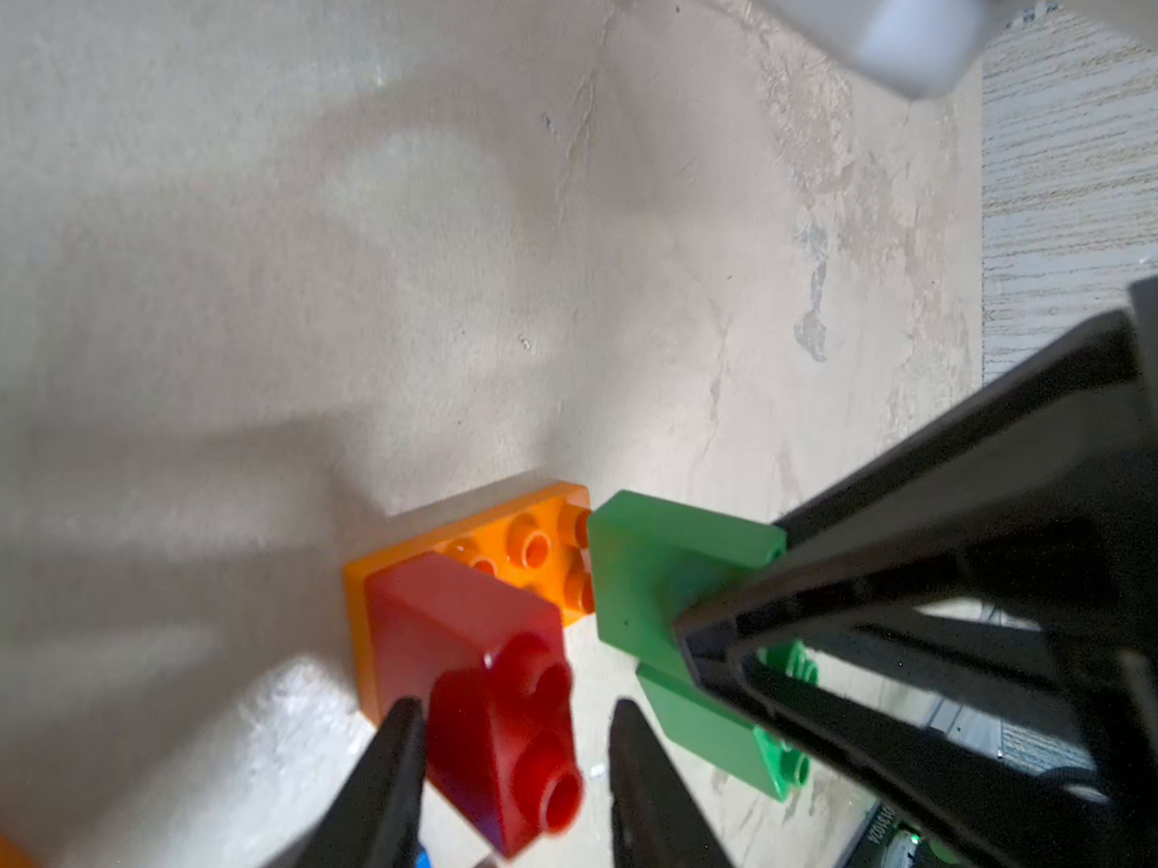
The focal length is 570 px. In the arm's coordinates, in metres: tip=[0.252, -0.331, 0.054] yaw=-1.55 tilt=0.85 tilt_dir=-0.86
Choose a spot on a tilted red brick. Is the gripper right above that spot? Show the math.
Tilted red brick: pixel (466, 618)
Going straight down, the gripper lands at: (521, 729)
Error right in the image ≈ -0.012 m
Error up in the image ≈ 0.019 m
Image right, in the arm's axes = (cos(yaw), sin(yaw)) = (cos(-1.55), sin(-1.55)) = (0.021, -1.000)
Image up, in the arm's axes = (-sin(yaw), cos(yaw)) = (1.000, 0.021)
Move = error right × image right + error up × image up = -0.012 × (0.021, -1.000) + 0.019 × (1.000, 0.021) = (0.019, 0.012) m
Target = tip + move = (0.252, -0.331) + (0.019, 0.012) = (0.271, -0.319) m
Length of the move = √(0.019² + 0.012²) = 0.022 m
Lined up (within 0.02 m)? 0.022 ≥ 0.02, so no
